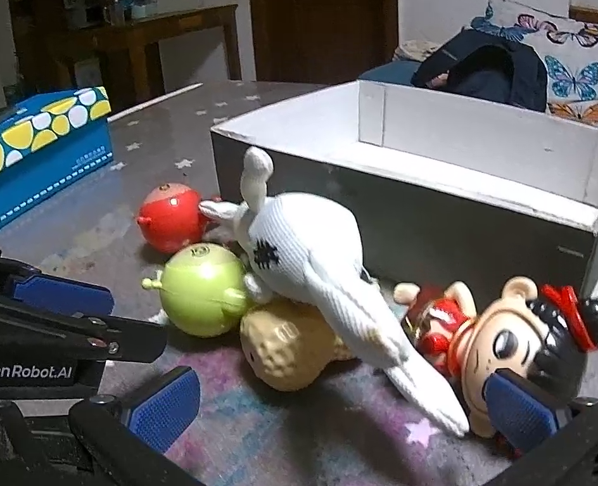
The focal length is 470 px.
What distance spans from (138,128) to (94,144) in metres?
0.16

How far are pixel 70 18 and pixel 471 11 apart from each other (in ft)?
11.70

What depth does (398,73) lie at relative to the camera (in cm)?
142.6

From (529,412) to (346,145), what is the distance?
1.346 feet

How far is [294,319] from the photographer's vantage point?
0.20 m

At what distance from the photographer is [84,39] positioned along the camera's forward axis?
2165 mm

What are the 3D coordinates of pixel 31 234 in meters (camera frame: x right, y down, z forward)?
(-0.254, -0.010, 0.395)

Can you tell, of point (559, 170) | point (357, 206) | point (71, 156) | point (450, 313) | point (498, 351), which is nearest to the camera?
point (498, 351)

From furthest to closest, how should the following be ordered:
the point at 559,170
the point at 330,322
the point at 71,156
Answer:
1. the point at 71,156
2. the point at 559,170
3. the point at 330,322

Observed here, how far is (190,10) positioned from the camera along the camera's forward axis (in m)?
2.32

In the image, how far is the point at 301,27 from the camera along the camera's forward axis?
8.364ft

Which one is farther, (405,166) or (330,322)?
(405,166)

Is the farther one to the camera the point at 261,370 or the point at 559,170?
the point at 559,170

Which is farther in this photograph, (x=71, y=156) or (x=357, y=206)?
(x=71, y=156)

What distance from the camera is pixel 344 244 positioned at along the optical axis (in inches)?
7.20

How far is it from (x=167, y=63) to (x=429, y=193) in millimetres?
3095

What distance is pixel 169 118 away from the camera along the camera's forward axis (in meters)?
0.68

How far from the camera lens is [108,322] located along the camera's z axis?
0.588 ft

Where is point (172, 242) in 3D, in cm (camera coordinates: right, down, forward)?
(-8.7, -0.1, 31.6)

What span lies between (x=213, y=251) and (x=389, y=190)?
0.10 metres

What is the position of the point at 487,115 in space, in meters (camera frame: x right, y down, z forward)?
(0.164, -0.114, 0.380)

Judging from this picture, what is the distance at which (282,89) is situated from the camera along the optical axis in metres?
0.77

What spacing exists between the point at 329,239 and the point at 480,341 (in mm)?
72
